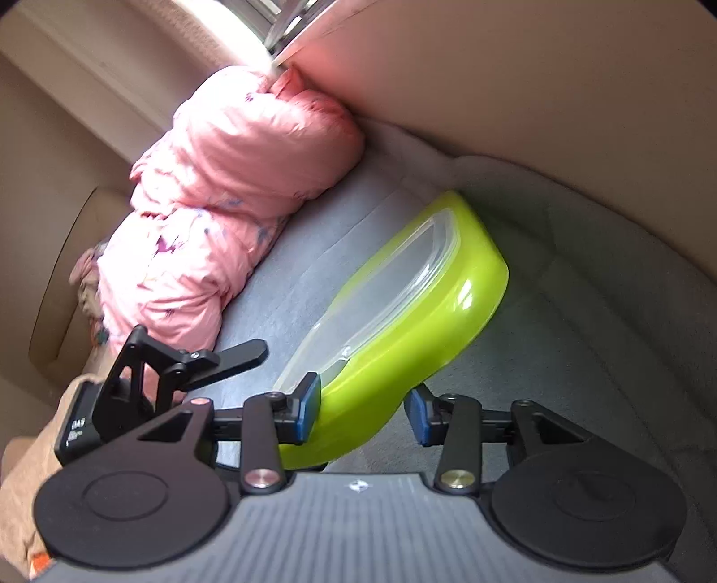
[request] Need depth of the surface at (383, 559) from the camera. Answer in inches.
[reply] 1.5 in
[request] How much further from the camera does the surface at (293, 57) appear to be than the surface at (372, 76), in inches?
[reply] 7.6 in
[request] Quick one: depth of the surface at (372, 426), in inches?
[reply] 4.8 in
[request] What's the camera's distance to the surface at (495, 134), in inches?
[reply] 13.2 in
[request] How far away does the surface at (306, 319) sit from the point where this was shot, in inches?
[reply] 21.2 in
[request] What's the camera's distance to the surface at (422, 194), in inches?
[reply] 19.1 in
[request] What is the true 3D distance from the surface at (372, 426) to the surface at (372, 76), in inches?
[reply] 21.4 in
